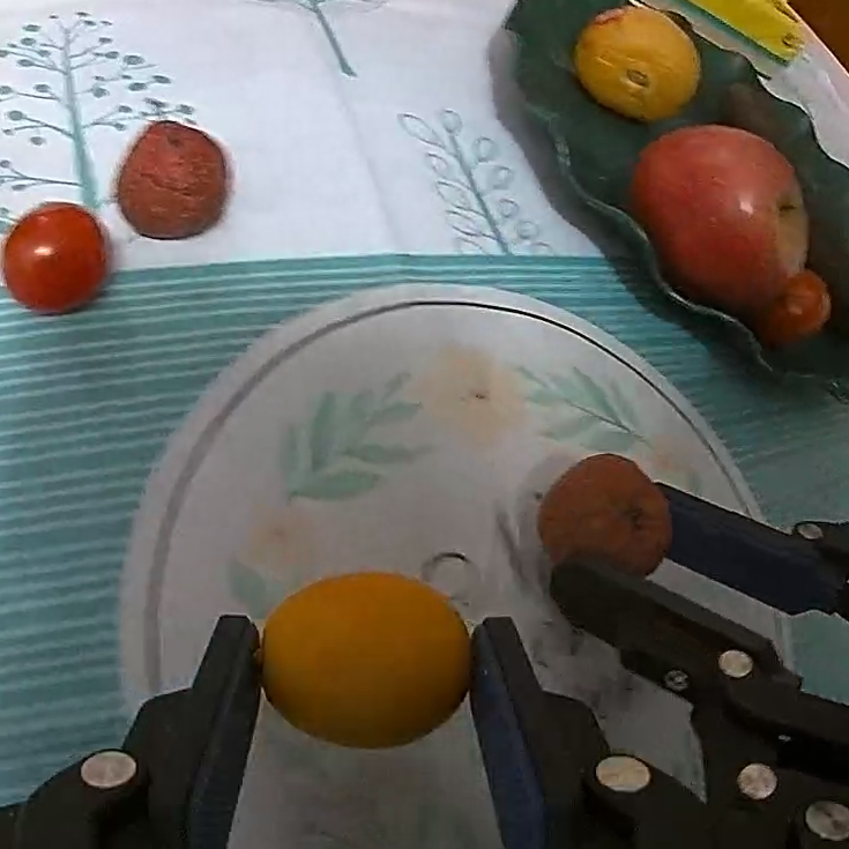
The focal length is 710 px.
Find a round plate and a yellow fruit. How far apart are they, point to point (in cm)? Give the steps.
Round plate: at (400, 430), depth ≈ 18.6 cm
Yellow fruit: at (360, 654), depth ≈ 10.7 cm
Offset in the image plane ≈ 3.9 cm
Depth offset = 18.6 - 10.7 = 7.9 cm
Straight-line distance = sqrt(offset in the image plane^2 + depth offset^2) = sqrt(3.9^2 + 7.9^2) = 8.8 cm
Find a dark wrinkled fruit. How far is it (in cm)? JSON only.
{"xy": [174, 174], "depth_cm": 16.8}
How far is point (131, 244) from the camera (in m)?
0.184
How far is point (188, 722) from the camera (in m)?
0.087
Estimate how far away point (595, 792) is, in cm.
7.2
